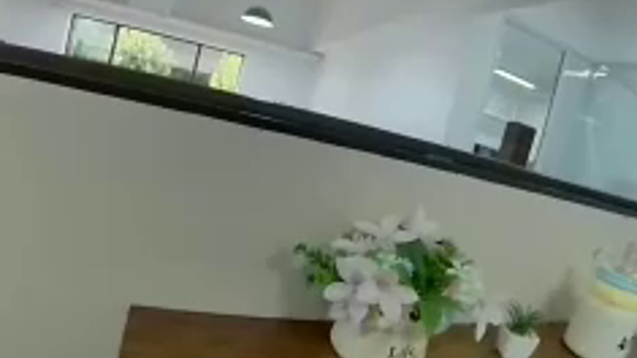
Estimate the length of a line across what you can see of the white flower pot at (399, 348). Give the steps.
Real size ≈ 11.2 cm
Edges: (333, 347), (423, 351)
Size in the image = √((423 - 333)² + (351 - 347)²) = 90 px
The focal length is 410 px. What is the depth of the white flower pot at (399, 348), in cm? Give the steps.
Distance from the camera = focal length · real size / size in the image = 410 · 11.2 / 90 = 51.0 cm
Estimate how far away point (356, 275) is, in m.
0.430
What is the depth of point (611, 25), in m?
3.276
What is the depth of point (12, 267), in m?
0.414
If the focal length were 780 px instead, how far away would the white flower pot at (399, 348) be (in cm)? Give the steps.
Distance from the camera = focal length · real size / size in the image = 780 · 11.2 / 90 = 97.1 cm
